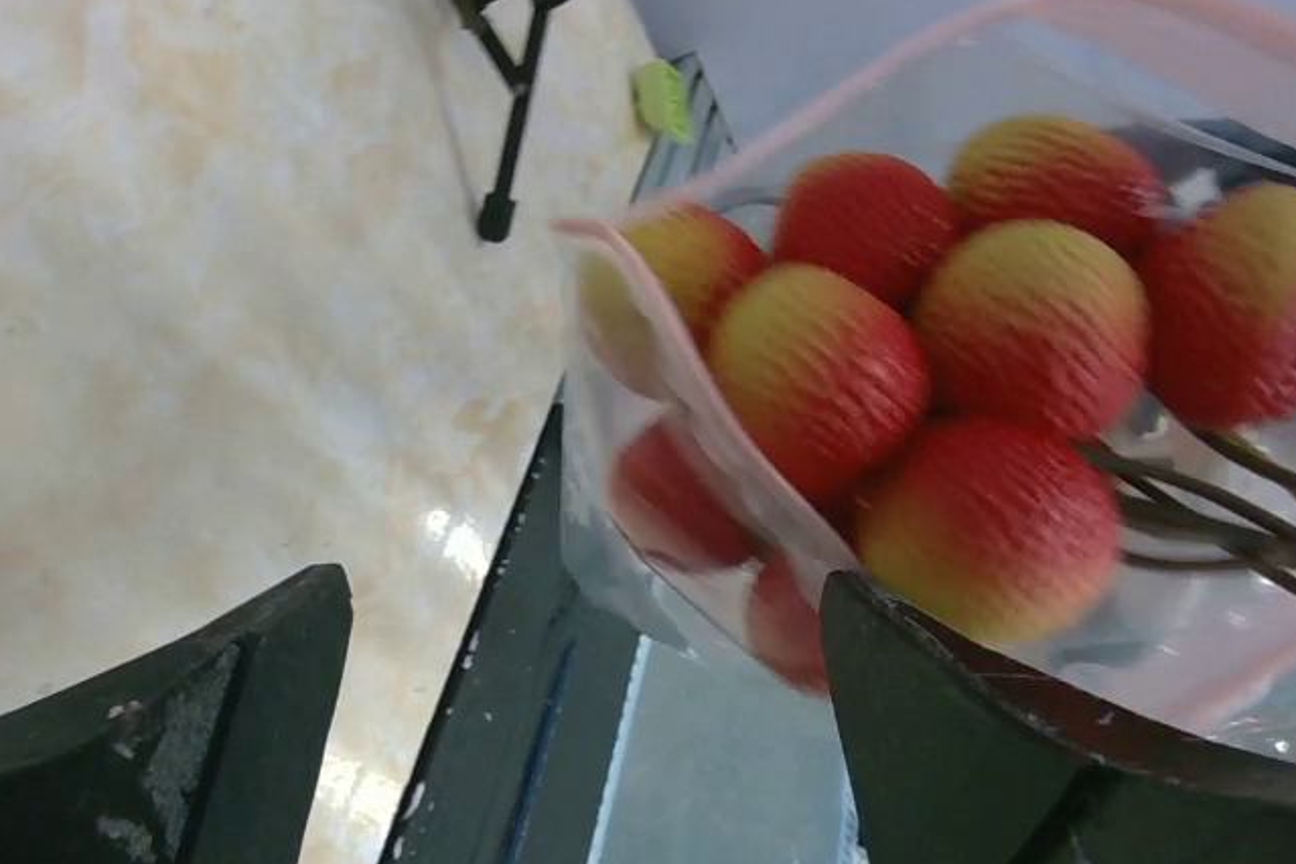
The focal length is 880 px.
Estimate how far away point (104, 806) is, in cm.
7.5
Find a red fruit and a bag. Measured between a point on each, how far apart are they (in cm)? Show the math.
Red fruit: pixel (865, 216), depth ~ 14.8 cm
Bag: pixel (1248, 128), depth ~ 15.0 cm
Gap in the image plane ~ 7.0 cm
Depth gap = 15.0 - 14.8 = 0.2 cm
Total distance = sqrt(gap in the image plane**2 + depth gap**2) = sqrt(7.0**2 + 0.2**2) = 7.0 cm
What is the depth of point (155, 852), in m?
0.08
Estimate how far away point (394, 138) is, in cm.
37.1
